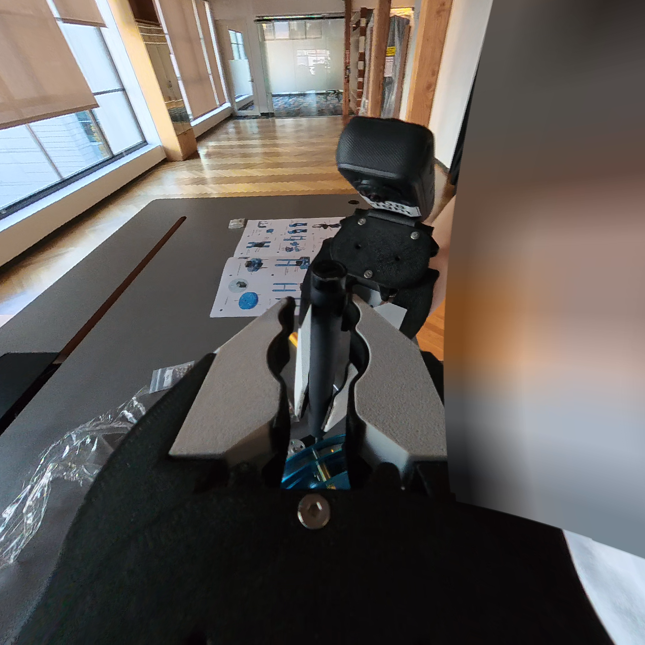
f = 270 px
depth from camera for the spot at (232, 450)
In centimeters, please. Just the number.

6.4

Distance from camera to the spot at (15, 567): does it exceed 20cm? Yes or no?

yes

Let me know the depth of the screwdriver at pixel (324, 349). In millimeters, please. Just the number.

153

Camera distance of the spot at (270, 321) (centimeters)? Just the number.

11.1

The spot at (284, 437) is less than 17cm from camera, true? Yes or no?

yes

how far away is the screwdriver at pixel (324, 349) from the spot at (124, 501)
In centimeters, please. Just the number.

10.8

